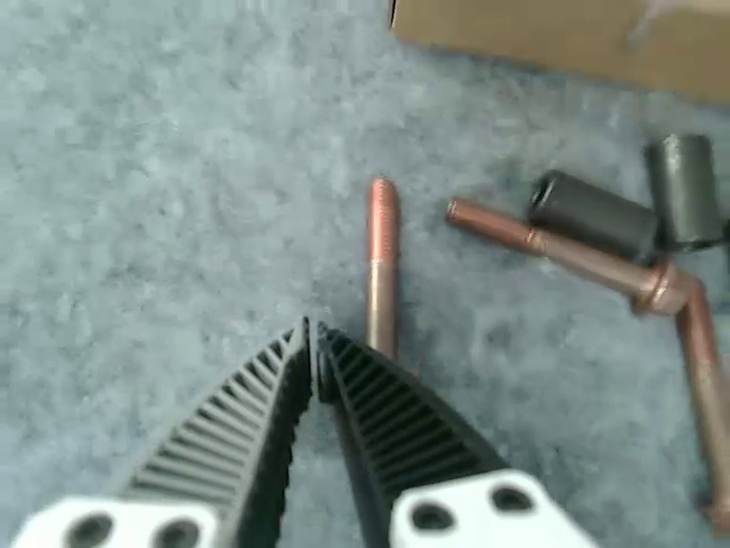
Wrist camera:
### Who's farther from the camera here, the lone bolt seen at (382, 244) or point (240, 478)?
The lone bolt seen at (382, 244).

### Could you check which is nearer to the camera, point (208, 456) or point (574, 190)?
Point (208, 456).

### How far is it from point (240, 478) over to the lone bolt seen at (382, 244)?
About 0.084 metres.

### Could you estimate how far point (169, 260) is from the camera?
About 0.159 metres.

### What's the range from the camera to point (535, 171)?
About 0.163 metres.

